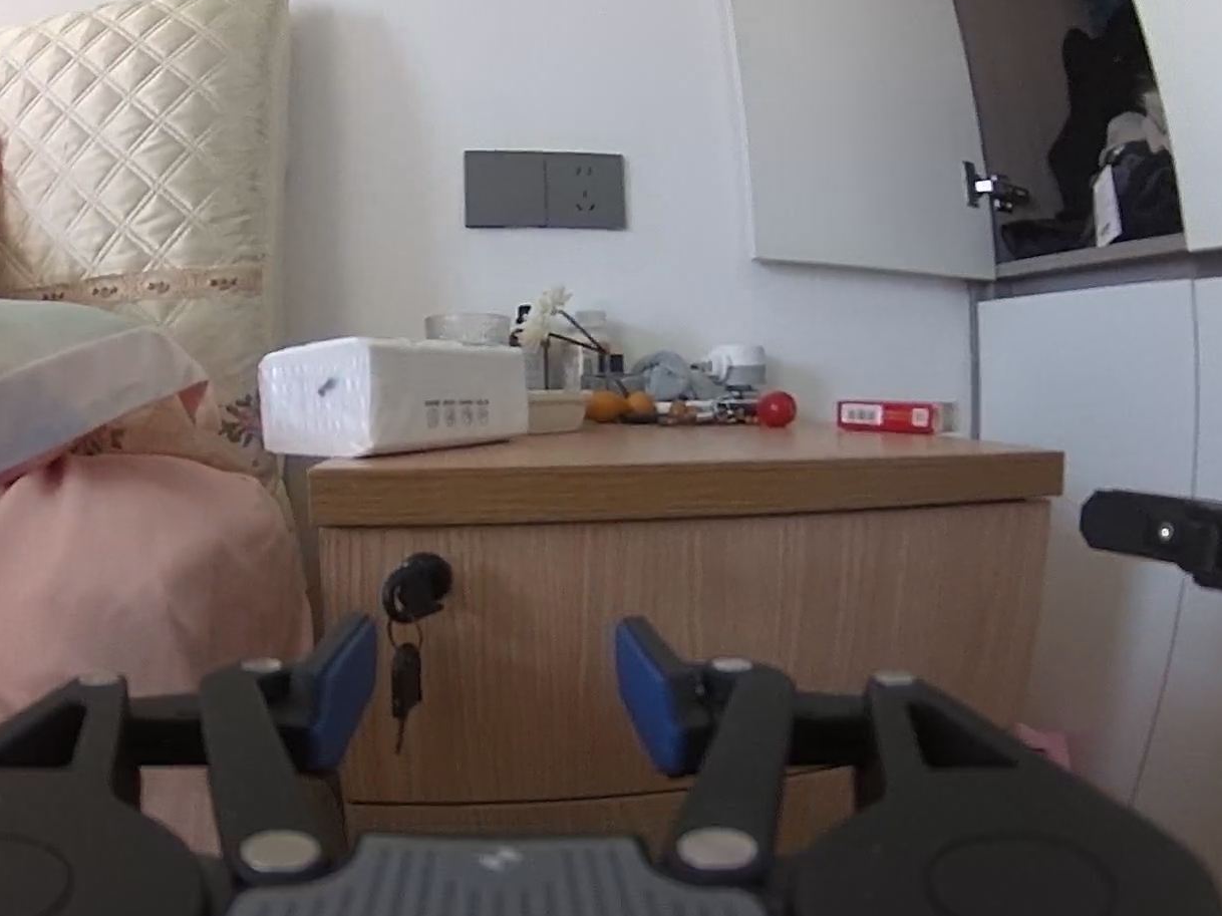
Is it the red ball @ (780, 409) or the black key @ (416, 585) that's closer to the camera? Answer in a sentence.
Between the red ball @ (780, 409) and the black key @ (416, 585), the lens is nearest to the black key.

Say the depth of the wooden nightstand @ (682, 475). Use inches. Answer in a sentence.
Seen from the camera, the wooden nightstand @ (682, 475) lies at a depth of 13in.

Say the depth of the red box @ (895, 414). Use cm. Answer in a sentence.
The range from the camera to the red box @ (895, 414) is 49cm.

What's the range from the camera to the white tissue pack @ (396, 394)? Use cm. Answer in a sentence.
The z-distance from the camera to the white tissue pack @ (396, 394) is 36cm.

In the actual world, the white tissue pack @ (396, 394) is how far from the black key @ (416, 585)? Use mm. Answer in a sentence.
Measured in 3D, the distance from the white tissue pack @ (396, 394) to the black key @ (416, 585) is 101mm.

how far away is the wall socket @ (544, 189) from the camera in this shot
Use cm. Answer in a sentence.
The wall socket @ (544, 189) sits 75cm from the camera.

